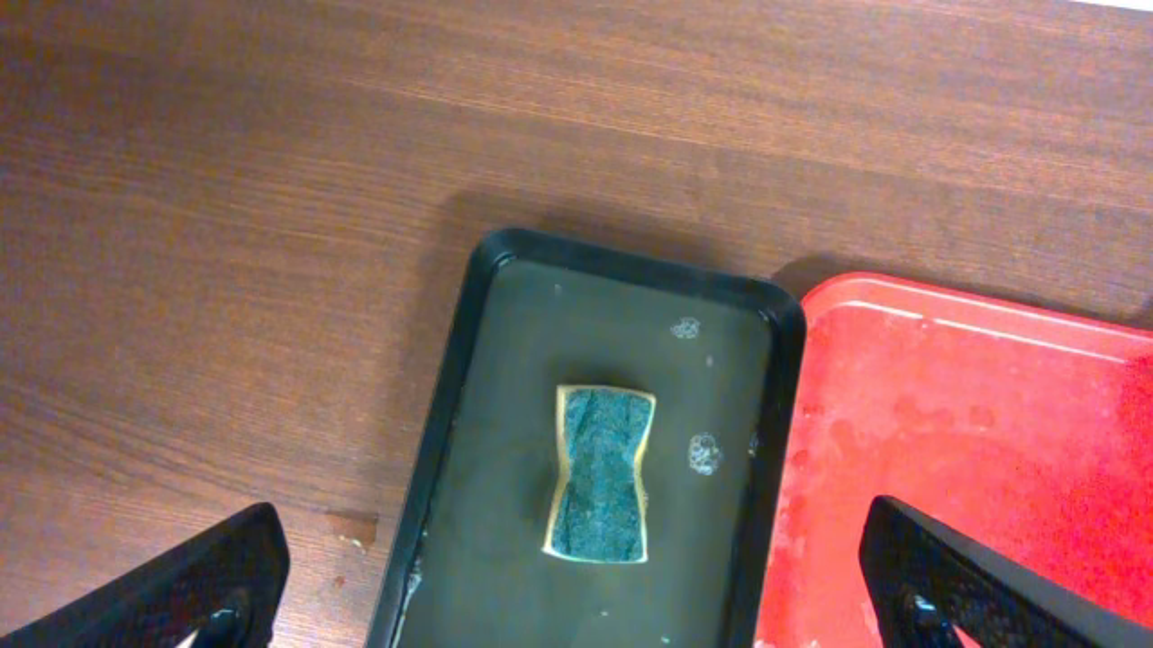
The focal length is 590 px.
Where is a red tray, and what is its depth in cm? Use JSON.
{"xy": [975, 411], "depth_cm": 34.5}
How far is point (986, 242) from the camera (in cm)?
36.7
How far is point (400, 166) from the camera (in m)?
0.382
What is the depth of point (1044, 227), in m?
0.369
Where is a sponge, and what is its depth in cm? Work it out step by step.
Location: (595, 533)
Edges: (593, 562), (606, 388)
Size in the image = sqrt((606 - 593)^2 + (562 - 388)^2) = 174 px
Physical size: about 9.1 cm
Distance = focal length * physical size / size in the image = 590 * 9.1 / 174 = 30.9 cm
